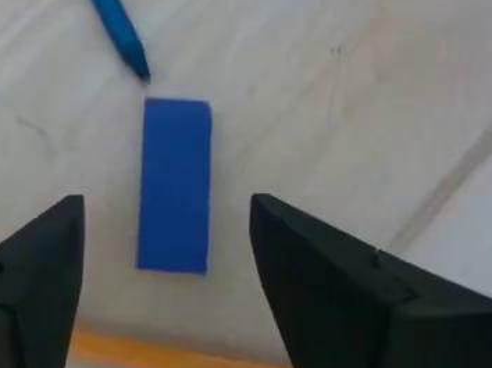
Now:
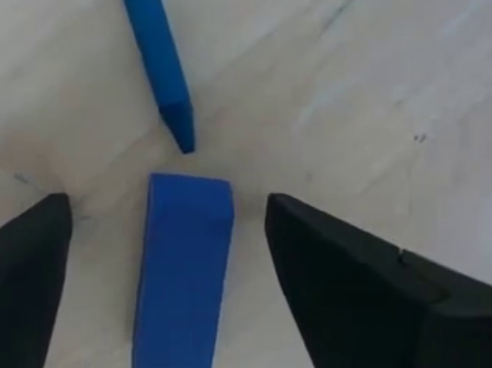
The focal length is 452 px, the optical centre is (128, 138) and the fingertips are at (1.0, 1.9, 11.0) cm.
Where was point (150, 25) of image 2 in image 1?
out of view
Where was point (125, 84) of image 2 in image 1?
[93, 42]
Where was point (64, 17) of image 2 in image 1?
[43, 4]
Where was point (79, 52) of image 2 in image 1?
[56, 26]
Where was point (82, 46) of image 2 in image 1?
[58, 21]
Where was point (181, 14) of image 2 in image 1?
out of view
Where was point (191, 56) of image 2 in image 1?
[139, 16]
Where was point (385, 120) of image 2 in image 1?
[302, 40]
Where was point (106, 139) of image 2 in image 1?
[84, 83]
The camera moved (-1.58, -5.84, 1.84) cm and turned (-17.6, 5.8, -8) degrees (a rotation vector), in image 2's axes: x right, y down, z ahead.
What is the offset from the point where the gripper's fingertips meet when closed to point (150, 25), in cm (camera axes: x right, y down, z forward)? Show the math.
Match in image 1: out of view, so can't triangulate
Estimated depth ~ 9.3 cm
Right of the camera = (x - centre x) * depth / focal length = (150 - 128) * 9.3 / 452 = 0.5 cm
Down from the camera = (y - centre y) * depth / focal length = (25 - 138) * 9.3 / 452 = -2.3 cm
From the fingertips = (right, down, depth) - fingertips = (0.5, -2.3, 9.3) - (1.0, 1.9, 11.0) = (-0.5, -4.2, -1.7) cm
Would closing now pinch that exact spot? no
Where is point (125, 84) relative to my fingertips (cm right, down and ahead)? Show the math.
Match in image 1: (93, 42)
Lens distortion: small
Without the rotation = (93, 42) rotated by (17.6, -5.8, 8) degrees = (65, -129)
Shift in y = -129 - 84 = -213 px
Pixels from centre = -129 - 138 = -267 px
Depth = (focal length * move down - pixels from centre * move ahead) / shift = (452 * (-5.84) - (-267) * 1.84) / (-213) = (-2639.68 - (-491.28)) / (-213) = -2148.4 / (-213) = 10.1 cm
Right of the camera = (x - centre x) * depth / focal length = (125 - 128) * 10.1 / 452 = -0.1 cm
Down from the camera = (y - centre y) * depth / focal length = (84 - 138) * 10.1 / 452 = -1.2 cm
From the fingertips = (right, down, depth) - fingertips = (-0.1, -1.2, 10.1) - (1.0, 1.9, 11.0) = (-1.1, -3.1, -0.9) cm
Would closing now pinch that exact spot? no
